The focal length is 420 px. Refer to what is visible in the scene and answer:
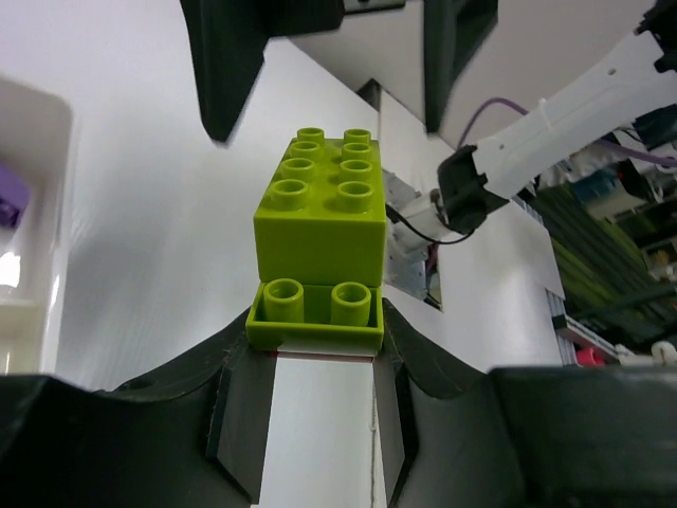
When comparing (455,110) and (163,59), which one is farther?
(455,110)

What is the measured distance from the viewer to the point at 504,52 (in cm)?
69.1

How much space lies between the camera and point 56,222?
23.8cm

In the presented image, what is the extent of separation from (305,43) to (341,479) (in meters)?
0.648

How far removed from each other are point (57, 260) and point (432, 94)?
0.210m

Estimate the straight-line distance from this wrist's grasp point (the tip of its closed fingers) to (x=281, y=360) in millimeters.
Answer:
269

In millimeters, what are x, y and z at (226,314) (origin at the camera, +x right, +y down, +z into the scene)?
(-106, 55, 380)

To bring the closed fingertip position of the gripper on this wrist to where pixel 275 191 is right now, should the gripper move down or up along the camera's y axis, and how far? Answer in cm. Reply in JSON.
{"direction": "up", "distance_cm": 3.4}

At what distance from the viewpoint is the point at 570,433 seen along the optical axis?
0.031m

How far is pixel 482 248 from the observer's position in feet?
2.567

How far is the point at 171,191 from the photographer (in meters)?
0.393

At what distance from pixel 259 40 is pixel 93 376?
0.824ft

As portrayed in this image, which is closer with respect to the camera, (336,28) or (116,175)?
(336,28)

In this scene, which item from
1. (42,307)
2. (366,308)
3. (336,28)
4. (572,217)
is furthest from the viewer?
(572,217)

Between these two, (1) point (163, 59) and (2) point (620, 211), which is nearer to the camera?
(1) point (163, 59)

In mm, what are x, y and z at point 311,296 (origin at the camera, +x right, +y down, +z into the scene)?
(-8, 11, 104)

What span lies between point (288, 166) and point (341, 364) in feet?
1.185

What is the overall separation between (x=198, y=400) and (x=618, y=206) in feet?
18.814

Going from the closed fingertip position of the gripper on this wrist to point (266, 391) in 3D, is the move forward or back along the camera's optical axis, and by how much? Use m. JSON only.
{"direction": "back", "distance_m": 0.027}

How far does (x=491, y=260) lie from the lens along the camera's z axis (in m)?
0.784

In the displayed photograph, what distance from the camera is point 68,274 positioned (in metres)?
0.305

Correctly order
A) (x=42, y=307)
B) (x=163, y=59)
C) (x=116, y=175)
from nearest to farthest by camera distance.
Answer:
(x=42, y=307) < (x=116, y=175) < (x=163, y=59)

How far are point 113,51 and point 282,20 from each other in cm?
30.6

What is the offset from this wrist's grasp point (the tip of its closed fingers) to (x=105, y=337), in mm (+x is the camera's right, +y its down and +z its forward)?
(-170, 43, 157)

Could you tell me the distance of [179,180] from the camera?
0.403 m

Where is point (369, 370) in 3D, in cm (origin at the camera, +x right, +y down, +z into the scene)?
(3.1, 13.2, 46.9)

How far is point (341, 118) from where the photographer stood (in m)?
0.640
